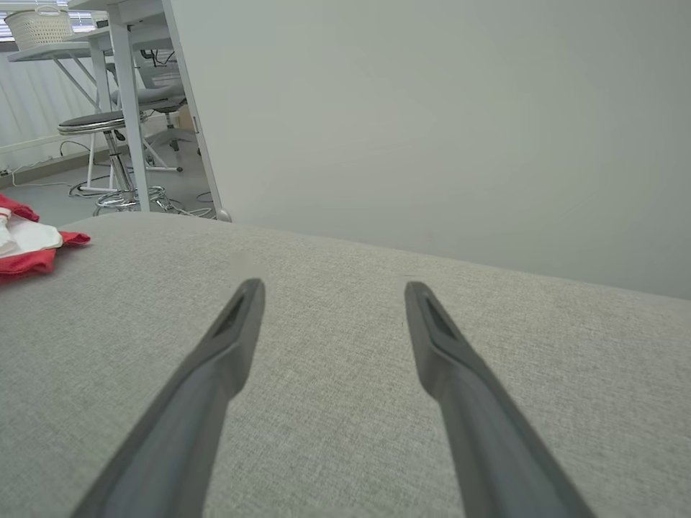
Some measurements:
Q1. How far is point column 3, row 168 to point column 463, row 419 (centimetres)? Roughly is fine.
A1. 333

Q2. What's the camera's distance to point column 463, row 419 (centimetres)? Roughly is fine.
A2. 7

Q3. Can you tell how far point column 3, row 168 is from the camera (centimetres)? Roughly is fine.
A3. 224

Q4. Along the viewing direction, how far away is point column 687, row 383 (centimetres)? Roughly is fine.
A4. 20

